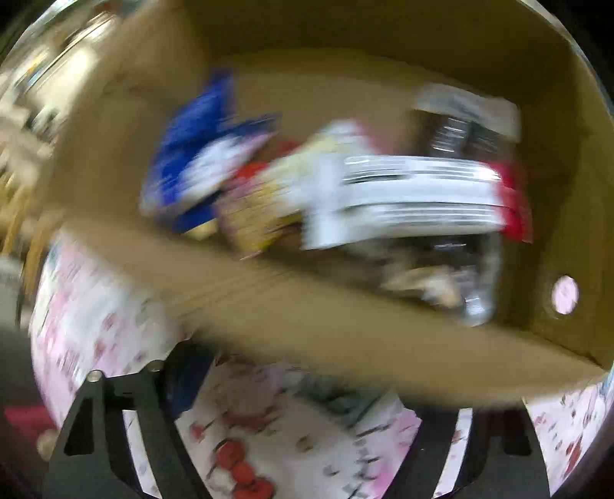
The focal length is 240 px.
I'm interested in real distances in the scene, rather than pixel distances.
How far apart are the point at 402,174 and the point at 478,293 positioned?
0.247 ft

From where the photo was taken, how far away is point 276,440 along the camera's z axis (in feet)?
0.352

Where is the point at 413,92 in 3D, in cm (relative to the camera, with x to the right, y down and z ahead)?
(8.4, -11.8, 12.6)

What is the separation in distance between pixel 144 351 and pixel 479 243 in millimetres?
217

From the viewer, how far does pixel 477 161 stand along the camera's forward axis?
93mm

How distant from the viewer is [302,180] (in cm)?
11.1

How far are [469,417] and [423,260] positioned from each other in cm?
11.1

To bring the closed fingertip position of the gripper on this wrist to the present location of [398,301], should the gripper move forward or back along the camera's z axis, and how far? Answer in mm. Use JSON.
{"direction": "back", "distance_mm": 26}

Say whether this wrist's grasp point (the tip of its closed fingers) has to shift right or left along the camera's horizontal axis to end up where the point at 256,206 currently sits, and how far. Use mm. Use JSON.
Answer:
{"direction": "left", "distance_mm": 22}

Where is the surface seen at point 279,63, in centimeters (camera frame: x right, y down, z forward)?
(-1.5, -15.7, 14.7)

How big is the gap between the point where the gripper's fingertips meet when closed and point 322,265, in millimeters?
34

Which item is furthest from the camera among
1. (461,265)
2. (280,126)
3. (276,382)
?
(280,126)

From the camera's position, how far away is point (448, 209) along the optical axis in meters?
0.081

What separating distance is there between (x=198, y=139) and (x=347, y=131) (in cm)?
8.3

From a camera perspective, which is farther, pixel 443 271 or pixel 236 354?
pixel 236 354

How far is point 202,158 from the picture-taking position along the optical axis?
0.381 ft

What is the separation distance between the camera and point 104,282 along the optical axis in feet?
0.488

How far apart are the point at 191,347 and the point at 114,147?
0.130m

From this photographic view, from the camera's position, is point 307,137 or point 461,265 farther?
point 307,137

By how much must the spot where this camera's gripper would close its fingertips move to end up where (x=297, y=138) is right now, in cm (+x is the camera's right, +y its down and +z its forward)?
(-0.1, -11.2, 1.1)

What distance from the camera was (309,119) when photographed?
14.0cm

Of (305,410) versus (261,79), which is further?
(261,79)

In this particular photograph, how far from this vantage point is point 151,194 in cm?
11.6

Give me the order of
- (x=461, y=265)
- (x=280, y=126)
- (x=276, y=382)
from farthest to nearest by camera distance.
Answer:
(x=280, y=126) → (x=276, y=382) → (x=461, y=265)

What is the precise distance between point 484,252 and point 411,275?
4.7cm

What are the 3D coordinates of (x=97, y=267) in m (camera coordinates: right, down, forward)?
(-0.176, 0.010, 0.153)

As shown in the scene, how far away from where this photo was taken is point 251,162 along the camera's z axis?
0.128 m
